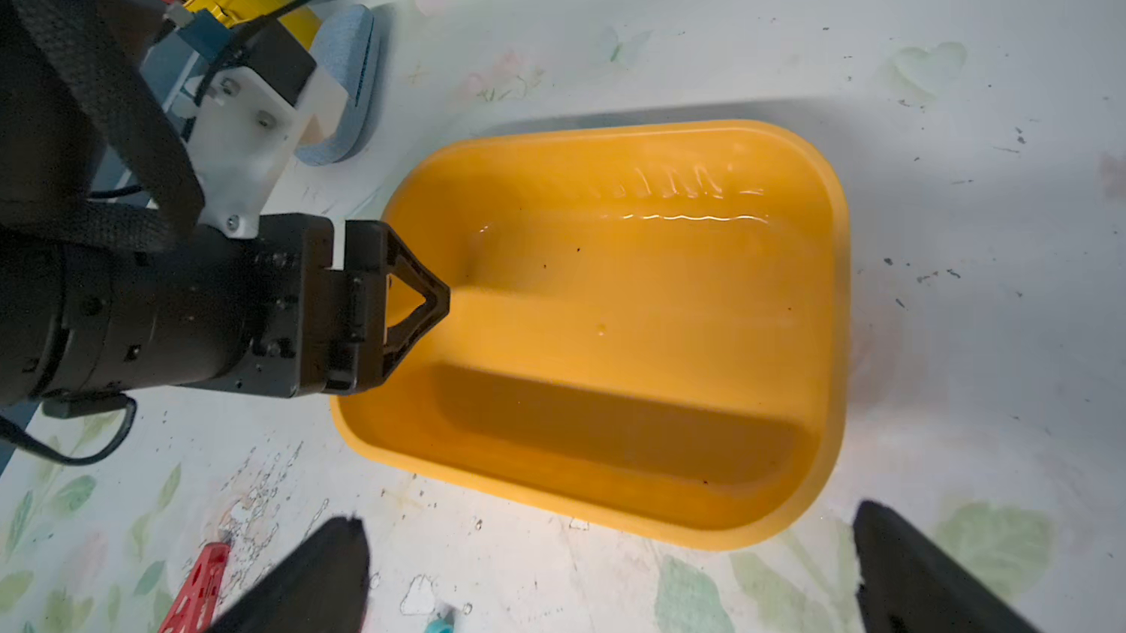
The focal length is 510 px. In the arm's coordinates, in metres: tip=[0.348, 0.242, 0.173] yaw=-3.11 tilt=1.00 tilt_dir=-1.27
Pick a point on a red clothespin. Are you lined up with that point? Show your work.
Red clothespin: at (191, 616)
Where the gripper would land if it went straight down: (706, 533)
Error right in the picture ≈ -0.335 m
Error up in the picture ≈ -0.046 m
Picture right, in the arm's axes = (cos(yaw), sin(yaw)) = (cos(-3.11), sin(-3.11)) = (-1.000, -0.032)
Picture up, in the arm's axes = (-sin(yaw), cos(yaw)) = (0.032, -1.000)
Move = error right * picture right + error up * picture up = -0.335 * (-1.000, -0.032) + (-0.046) * (0.032, -1.000) = (0.334, 0.057) m
Target = tip + move = (0.348, 0.242) + (0.334, 0.057) = (0.682, 0.299) m
Distance to move = sqrt(0.334^2 + 0.057^2) = 0.339 m
Lined up (within 0.02 m)? 0.339 >= 0.02, so no
